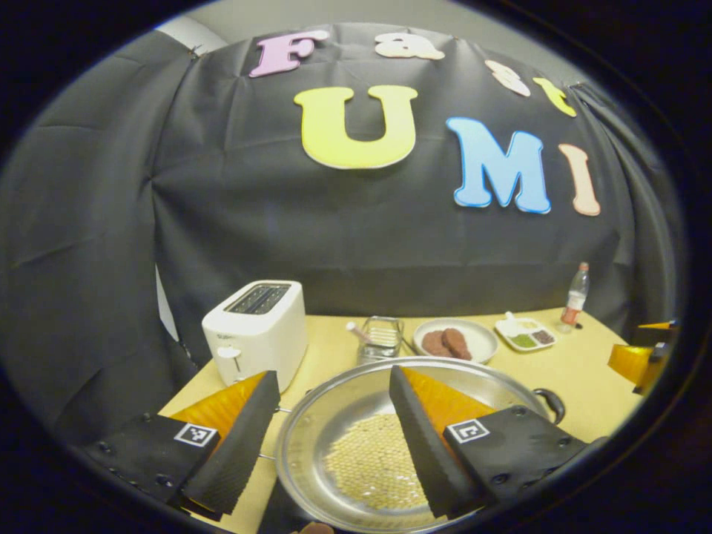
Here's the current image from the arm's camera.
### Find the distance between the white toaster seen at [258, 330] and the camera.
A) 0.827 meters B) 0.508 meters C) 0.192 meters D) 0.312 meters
D)

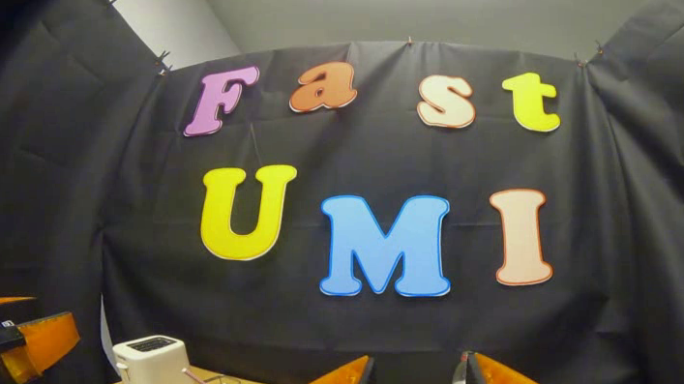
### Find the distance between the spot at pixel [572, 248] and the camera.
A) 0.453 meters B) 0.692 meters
B)

